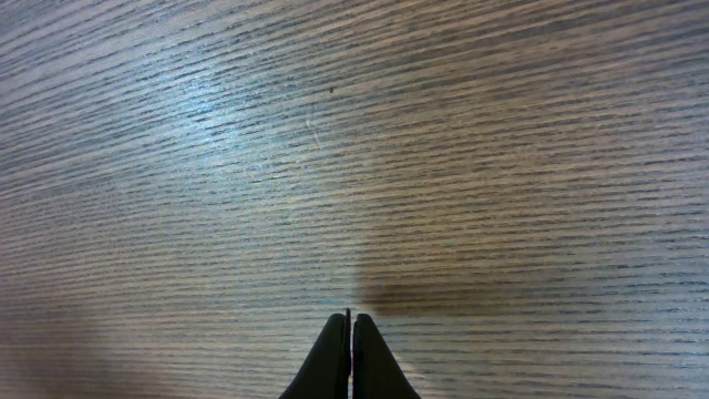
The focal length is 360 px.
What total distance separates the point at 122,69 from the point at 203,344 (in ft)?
0.32

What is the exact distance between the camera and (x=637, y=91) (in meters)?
0.08

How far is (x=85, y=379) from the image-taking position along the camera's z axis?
154 mm

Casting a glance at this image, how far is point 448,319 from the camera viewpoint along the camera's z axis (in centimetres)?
10.3

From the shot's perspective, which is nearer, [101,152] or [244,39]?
[244,39]

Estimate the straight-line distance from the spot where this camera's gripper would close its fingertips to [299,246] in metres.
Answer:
0.03

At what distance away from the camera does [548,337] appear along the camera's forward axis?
0.319 feet

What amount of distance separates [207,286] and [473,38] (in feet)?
0.36

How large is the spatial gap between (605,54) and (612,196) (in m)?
0.03

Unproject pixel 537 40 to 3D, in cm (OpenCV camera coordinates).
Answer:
(4.3, -3.6, 8.2)

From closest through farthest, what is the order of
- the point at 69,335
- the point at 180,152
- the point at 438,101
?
the point at 438,101, the point at 180,152, the point at 69,335

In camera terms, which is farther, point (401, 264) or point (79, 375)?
point (79, 375)

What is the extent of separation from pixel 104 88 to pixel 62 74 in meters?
0.02

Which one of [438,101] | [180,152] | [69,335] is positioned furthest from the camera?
[69,335]

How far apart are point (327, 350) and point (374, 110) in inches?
2.35

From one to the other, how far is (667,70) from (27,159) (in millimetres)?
197

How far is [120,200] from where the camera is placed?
0.13 metres

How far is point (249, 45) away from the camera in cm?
10.0

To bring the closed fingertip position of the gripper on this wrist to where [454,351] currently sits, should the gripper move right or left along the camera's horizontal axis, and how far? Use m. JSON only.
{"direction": "right", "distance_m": 0.031}

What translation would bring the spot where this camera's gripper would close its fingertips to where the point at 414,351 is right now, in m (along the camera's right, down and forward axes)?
(0.020, 0.012, 0.014)

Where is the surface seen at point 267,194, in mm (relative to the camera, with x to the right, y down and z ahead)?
(-25, -1, 109)

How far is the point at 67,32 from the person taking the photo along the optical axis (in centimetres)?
11.5

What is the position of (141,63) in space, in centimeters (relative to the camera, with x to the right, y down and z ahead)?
(-6.5, -4.2, 11.0)

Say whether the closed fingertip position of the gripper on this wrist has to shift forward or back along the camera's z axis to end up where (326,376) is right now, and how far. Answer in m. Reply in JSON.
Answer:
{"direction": "back", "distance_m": 0.033}

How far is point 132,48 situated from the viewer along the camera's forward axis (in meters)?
0.11

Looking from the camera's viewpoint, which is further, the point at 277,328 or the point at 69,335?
the point at 69,335

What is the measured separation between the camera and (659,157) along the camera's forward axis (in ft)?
0.27
